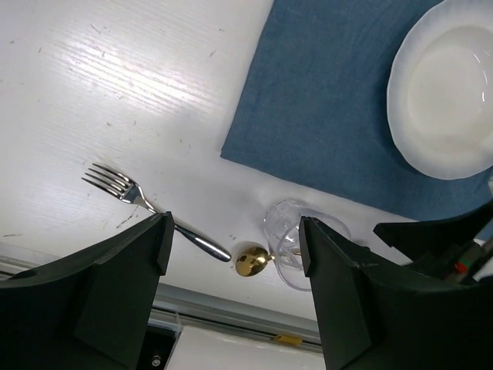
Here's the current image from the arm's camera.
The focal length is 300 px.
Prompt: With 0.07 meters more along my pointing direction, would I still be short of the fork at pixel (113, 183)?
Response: yes

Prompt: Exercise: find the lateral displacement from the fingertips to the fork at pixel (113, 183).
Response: left 0.141 meters

